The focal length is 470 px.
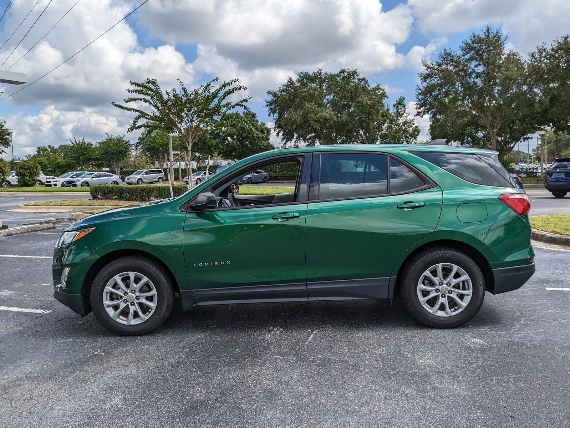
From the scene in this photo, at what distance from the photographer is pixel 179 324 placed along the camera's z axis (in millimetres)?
4680

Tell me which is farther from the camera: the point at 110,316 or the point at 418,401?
the point at 110,316

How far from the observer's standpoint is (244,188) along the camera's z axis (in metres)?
6.84

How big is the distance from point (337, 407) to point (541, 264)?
5.38 m

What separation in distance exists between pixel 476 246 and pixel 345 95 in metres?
40.3

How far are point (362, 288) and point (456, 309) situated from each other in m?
0.90

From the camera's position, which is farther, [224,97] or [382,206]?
[224,97]

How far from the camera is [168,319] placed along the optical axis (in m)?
4.84

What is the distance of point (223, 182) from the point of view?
446cm

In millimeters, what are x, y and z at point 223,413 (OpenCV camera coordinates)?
(-384, 1241, 2895)

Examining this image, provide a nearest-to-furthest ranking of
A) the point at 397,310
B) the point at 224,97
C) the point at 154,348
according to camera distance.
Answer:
the point at 154,348 → the point at 397,310 → the point at 224,97

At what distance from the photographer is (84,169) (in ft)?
196

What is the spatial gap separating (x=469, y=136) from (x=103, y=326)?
1869 inches

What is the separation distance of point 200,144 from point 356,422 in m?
53.2

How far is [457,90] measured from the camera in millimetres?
35438

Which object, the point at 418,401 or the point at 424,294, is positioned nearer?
the point at 418,401

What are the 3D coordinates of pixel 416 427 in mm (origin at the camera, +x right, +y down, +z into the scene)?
(762, 1240, 2705)

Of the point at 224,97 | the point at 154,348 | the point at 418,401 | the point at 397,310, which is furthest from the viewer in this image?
the point at 224,97

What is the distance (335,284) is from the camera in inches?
168

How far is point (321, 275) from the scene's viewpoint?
4.26 metres

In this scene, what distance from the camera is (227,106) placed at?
853 inches

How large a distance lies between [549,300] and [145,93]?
18.2 m

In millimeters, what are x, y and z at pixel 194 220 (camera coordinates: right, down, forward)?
(-824, 57, 4266)
